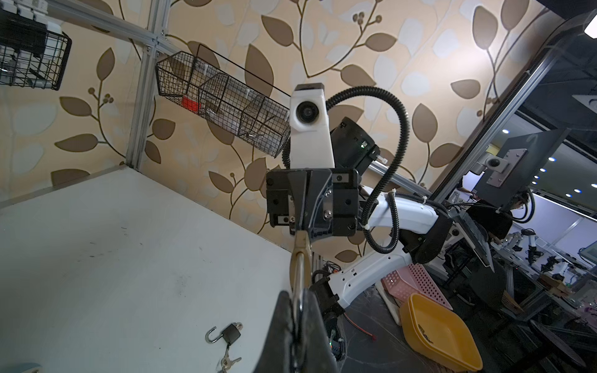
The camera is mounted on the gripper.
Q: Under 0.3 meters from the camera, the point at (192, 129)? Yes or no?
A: no
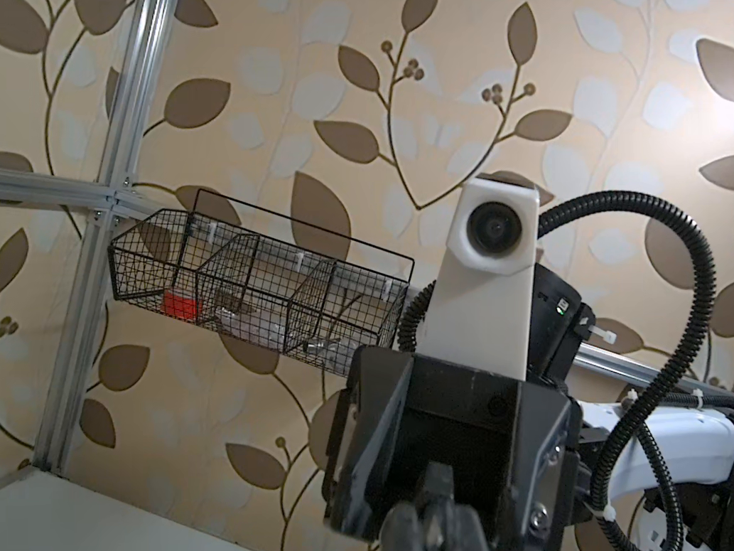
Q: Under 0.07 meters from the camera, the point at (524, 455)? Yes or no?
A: no
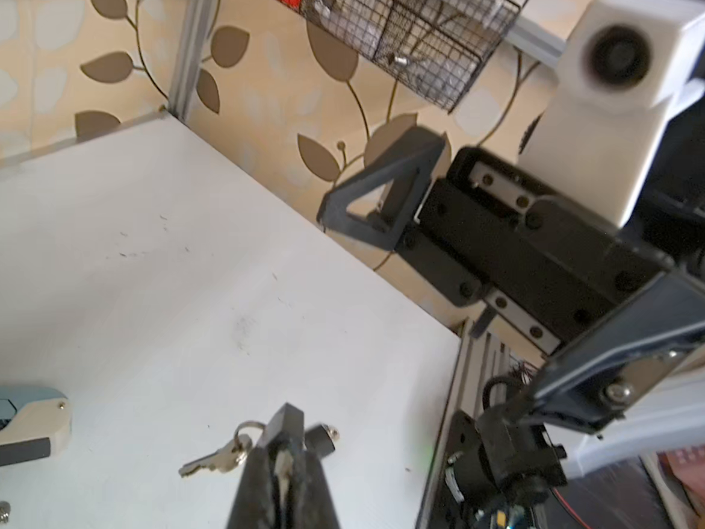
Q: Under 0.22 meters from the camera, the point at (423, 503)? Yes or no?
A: no
